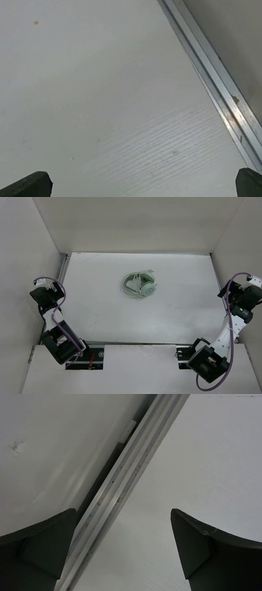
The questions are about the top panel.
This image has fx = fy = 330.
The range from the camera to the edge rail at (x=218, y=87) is 39.3 centimeters.
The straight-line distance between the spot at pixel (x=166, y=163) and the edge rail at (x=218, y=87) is 11.3 centimeters.
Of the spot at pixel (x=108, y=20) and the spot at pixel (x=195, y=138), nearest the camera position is the spot at pixel (x=195, y=138).
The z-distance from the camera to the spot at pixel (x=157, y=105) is 39.5 centimeters.
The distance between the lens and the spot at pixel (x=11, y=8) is 48.6 centimeters.
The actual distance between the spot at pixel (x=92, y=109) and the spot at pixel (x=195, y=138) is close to 13.0 centimeters.
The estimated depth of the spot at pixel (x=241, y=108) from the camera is 37.7 centimeters.
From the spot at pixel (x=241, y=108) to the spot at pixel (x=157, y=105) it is 10.0 centimeters.
